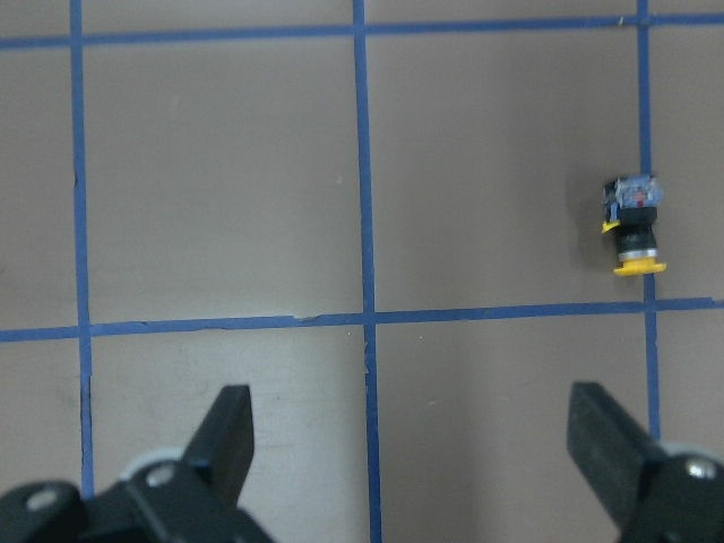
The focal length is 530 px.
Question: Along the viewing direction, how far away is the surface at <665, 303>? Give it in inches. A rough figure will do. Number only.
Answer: 18

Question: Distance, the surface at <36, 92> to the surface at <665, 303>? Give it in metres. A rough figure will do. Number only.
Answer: 0.56

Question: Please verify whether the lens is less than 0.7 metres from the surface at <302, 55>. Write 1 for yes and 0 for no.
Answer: 1

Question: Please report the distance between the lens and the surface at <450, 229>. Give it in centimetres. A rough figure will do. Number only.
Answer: 44

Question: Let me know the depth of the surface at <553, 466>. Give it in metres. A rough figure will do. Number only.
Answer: 0.45

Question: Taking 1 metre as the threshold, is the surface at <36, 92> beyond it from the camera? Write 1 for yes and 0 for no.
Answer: 0

